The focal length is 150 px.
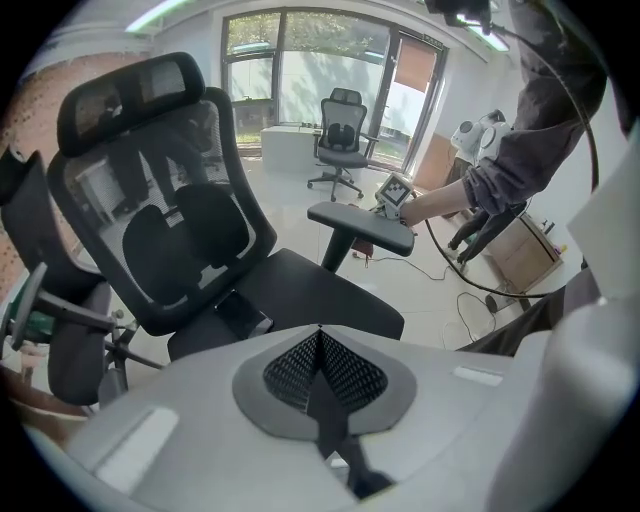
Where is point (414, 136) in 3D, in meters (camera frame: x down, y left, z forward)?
(-2.111, -1.733, 2.095)

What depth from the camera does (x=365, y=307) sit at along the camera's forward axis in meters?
0.360

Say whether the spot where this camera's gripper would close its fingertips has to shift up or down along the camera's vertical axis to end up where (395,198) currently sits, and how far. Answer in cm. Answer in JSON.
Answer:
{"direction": "up", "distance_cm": 17.6}

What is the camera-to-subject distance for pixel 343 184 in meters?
1.747

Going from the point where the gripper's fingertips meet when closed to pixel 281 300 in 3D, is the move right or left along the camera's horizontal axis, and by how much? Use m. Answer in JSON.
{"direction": "left", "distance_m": 0.111}

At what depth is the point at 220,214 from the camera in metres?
0.357

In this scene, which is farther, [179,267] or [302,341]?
[179,267]

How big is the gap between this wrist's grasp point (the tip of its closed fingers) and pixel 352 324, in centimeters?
26.8

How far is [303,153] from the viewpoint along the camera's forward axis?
5.764ft

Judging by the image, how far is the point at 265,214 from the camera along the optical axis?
4.381 ft

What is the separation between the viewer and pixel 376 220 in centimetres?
30.3

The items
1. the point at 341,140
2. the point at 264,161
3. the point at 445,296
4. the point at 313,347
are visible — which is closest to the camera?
the point at 313,347

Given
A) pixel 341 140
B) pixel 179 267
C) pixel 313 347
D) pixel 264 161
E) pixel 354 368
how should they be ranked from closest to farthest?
1. pixel 354 368
2. pixel 313 347
3. pixel 179 267
4. pixel 341 140
5. pixel 264 161

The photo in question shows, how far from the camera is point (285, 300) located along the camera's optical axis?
15.22 inches

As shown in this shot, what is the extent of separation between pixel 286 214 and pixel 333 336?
1.376 metres

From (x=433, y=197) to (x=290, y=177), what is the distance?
6.383 ft

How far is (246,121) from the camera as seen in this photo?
2.047m

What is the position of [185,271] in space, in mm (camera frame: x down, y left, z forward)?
(52, 344, 310)

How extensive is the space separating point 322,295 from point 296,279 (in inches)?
3.57

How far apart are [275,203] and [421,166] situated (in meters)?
2.588

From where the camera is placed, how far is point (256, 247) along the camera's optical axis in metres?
0.472

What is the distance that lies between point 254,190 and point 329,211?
5.317ft

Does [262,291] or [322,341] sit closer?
[322,341]

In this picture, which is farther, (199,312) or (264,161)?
(264,161)

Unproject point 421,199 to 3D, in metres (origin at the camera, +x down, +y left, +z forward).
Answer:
(-0.129, -0.253, 0.323)

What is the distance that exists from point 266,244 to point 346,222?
0.997ft

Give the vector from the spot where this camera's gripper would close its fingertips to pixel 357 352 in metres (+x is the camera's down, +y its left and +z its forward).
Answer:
(0.000, -0.012, -0.040)
